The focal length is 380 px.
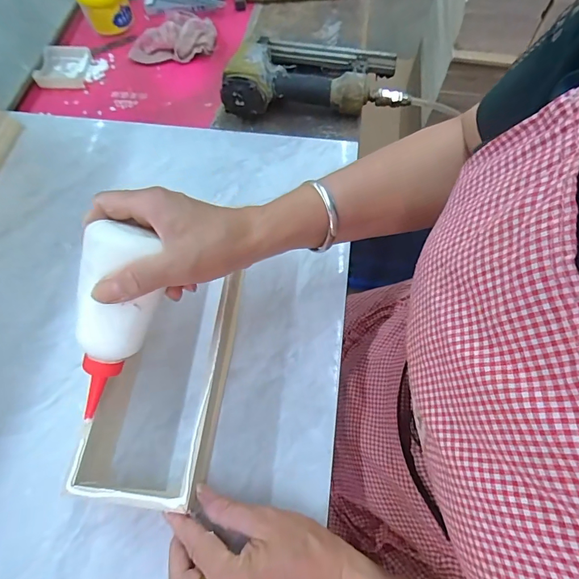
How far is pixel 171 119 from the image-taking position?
57.8cm

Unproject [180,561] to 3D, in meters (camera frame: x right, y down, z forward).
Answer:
(-0.081, 0.203, 0.286)

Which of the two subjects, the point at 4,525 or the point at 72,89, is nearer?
the point at 4,525

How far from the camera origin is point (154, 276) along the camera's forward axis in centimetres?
25.9

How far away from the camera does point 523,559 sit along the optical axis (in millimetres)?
150

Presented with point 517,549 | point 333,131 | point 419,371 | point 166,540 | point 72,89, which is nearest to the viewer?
point 517,549

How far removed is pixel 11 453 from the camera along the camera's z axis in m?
0.356

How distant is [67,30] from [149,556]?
2.674 ft

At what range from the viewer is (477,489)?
170mm

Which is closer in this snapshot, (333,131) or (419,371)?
(419,371)

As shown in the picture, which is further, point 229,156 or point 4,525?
point 229,156

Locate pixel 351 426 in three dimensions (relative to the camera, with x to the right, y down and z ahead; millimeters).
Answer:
(65, 144, 404)

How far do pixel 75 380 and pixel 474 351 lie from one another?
373 millimetres

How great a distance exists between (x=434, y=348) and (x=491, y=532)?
0.276 ft

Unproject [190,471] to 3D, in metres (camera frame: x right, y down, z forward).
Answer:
(-0.077, 0.142, 0.299)

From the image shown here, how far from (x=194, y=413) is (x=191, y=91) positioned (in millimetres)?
492

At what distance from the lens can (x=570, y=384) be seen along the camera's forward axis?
14.3 cm

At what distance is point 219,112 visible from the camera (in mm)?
556

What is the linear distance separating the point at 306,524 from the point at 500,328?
8.69 inches

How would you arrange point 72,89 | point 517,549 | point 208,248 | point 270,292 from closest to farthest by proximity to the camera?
point 517,549
point 208,248
point 270,292
point 72,89

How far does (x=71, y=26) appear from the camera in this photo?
67.6 centimetres

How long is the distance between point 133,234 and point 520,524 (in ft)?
0.877

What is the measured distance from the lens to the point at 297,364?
0.392m
